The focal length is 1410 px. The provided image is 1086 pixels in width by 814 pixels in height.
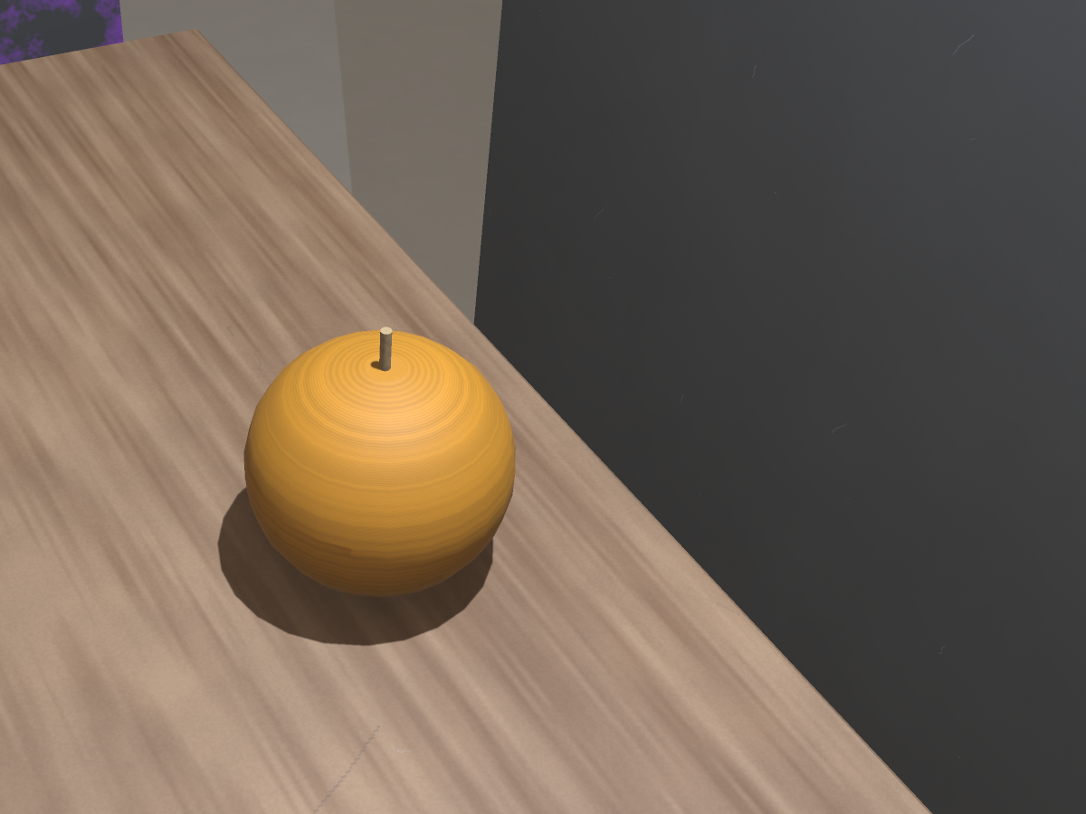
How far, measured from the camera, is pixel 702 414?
0.585 m

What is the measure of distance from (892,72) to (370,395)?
22.8cm

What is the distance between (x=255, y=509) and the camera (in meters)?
0.311

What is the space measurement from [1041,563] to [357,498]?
0.838 feet

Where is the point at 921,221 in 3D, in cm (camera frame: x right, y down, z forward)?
(12.1, -5.9, 44.9)

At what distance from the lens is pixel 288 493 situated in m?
0.298

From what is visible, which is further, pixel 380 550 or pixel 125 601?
pixel 125 601

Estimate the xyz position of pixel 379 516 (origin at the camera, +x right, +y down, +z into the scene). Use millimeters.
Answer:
(-34, 23, 294)

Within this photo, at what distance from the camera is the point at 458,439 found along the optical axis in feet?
0.985

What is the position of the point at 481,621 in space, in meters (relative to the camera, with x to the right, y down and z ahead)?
(-0.014, 0.050, 0.327)

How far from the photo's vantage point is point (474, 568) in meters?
0.340

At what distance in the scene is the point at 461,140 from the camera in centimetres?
204.5

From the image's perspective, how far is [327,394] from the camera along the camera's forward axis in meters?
0.299

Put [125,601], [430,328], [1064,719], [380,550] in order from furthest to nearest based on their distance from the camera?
[1064,719] → [430,328] → [125,601] → [380,550]

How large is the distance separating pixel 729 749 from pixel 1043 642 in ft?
0.646

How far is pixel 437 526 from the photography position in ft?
0.982

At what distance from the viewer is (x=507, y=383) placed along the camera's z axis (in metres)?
0.393

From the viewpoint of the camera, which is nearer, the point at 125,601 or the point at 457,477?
the point at 457,477

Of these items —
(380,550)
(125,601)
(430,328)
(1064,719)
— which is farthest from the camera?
(1064,719)

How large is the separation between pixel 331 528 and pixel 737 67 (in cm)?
27.6

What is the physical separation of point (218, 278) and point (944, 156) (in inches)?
8.79
